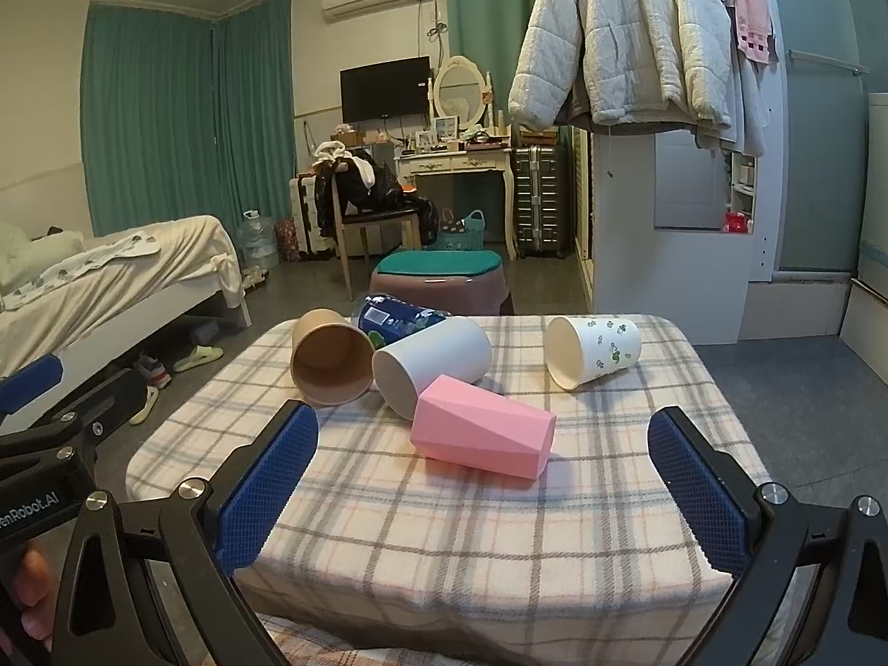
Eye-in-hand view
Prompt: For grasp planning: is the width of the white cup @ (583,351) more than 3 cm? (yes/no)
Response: yes

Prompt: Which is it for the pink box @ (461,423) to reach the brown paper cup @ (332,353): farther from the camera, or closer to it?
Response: farther

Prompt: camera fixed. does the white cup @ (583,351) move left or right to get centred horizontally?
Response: left

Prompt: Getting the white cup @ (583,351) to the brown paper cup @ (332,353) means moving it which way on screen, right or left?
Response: left

